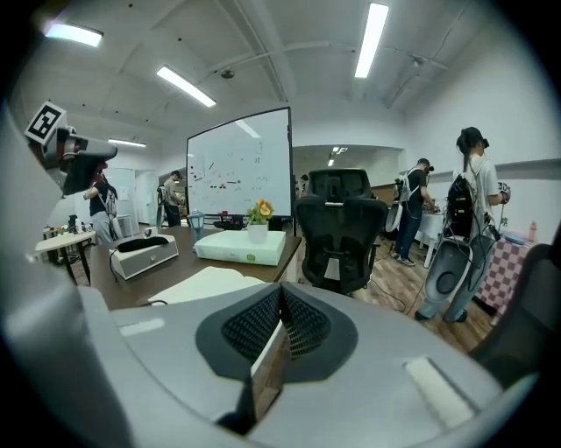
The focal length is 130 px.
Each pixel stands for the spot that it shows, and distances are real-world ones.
Measured point to point, point column 287, row 217 and point column 226, row 195 are 0.59 metres apart.
Point column 250, row 183 lies at roughly 1.05 metres from the camera.
The image puts point column 226, row 195 at a depth of 1.13 metres.
The camera sees point column 366, row 147 at a depth of 2.38 metres.
Checking point column 287, row 217 against point column 195, row 124, the farther from the camera turns out to be point column 195, row 124.
Checking point column 230, row 185 against point column 279, row 120, the one with less depth is point column 279, row 120.
